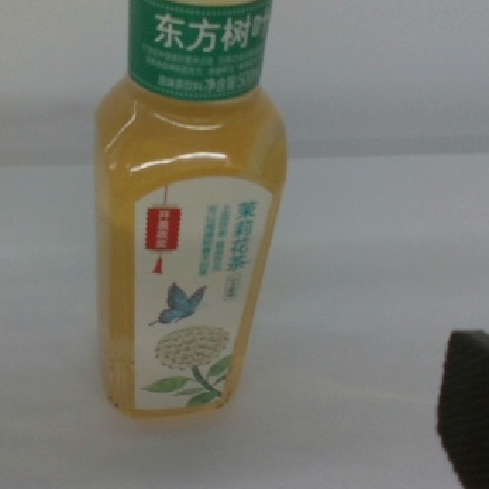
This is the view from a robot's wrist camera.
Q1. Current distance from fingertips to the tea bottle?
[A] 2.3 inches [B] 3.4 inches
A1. [B] 3.4 inches

